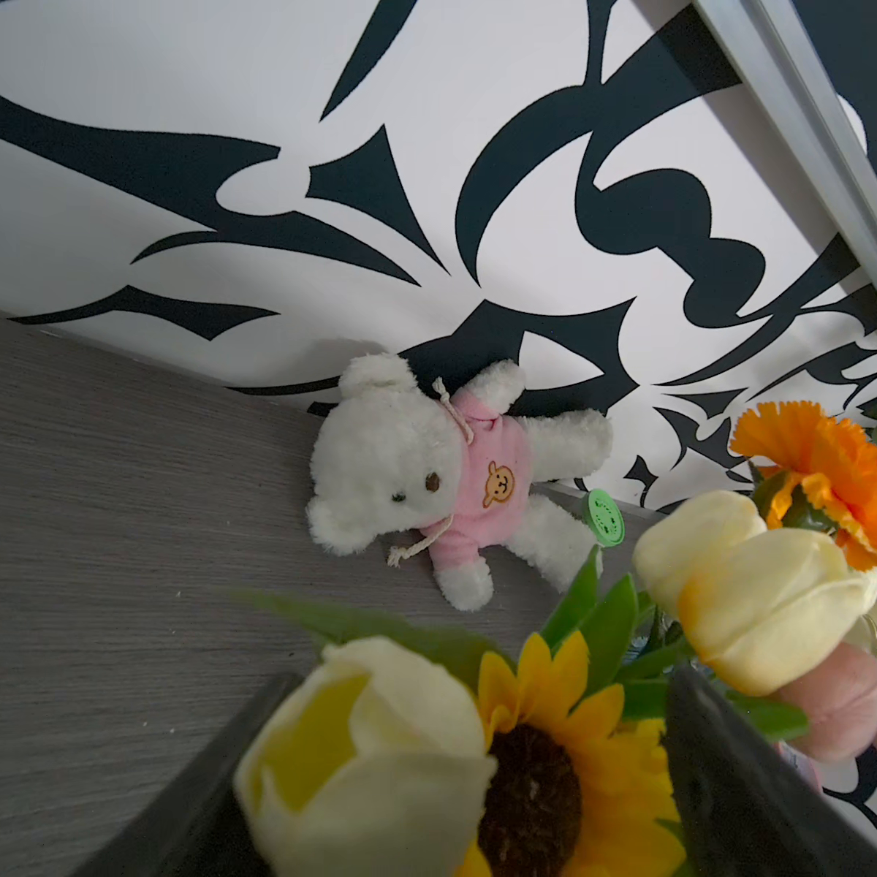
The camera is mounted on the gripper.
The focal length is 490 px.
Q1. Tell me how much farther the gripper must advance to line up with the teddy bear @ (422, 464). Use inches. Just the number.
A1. 10.1

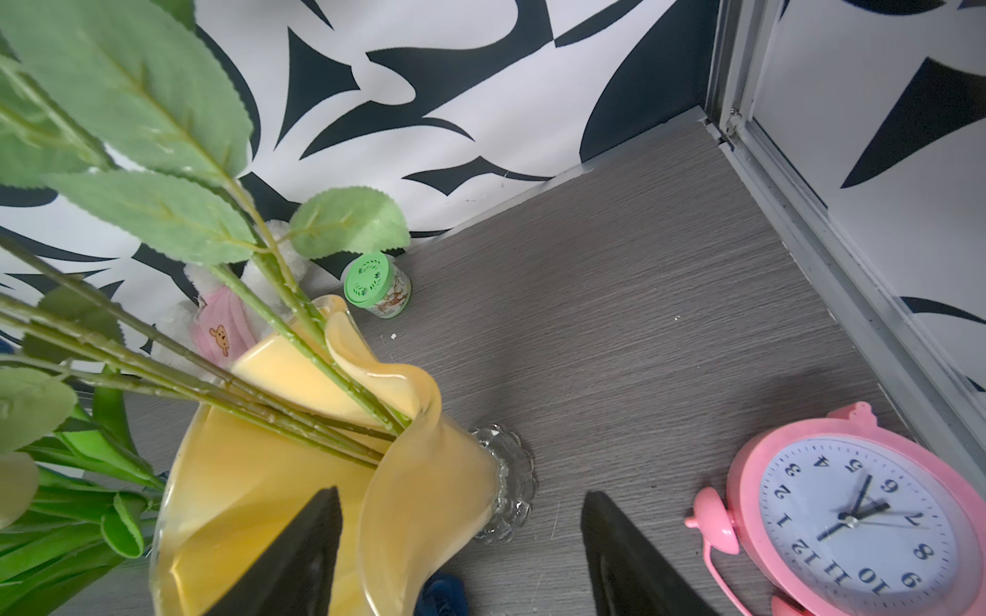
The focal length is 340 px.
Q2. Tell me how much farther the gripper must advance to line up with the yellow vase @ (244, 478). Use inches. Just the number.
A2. 2.2

